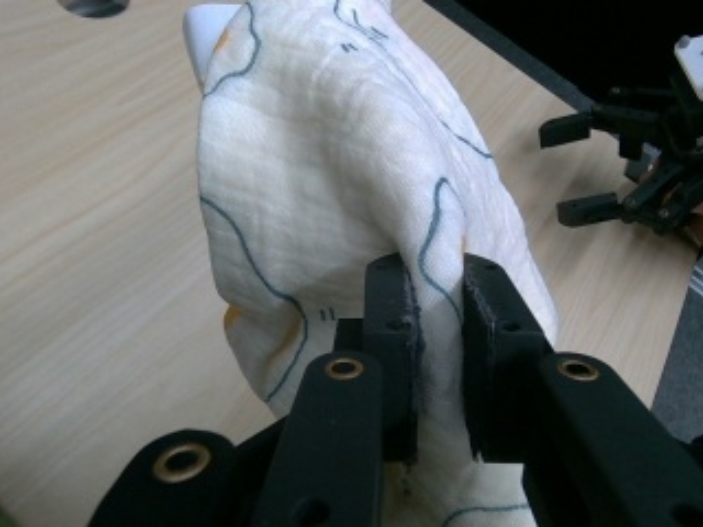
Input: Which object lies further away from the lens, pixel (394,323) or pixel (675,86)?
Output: pixel (675,86)
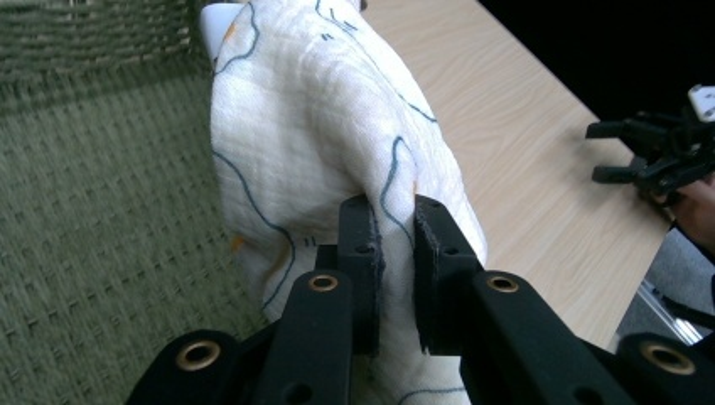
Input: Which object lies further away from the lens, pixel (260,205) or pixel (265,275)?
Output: pixel (265,275)
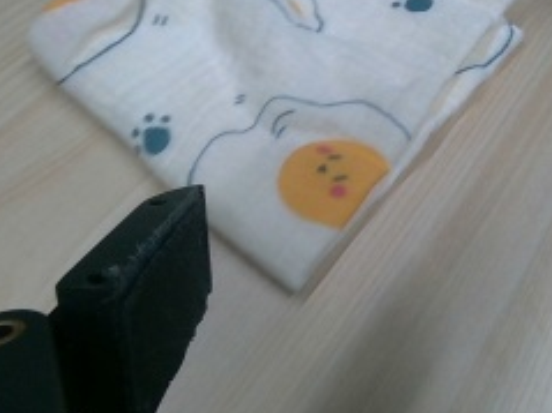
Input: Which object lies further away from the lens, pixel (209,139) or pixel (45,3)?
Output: pixel (45,3)
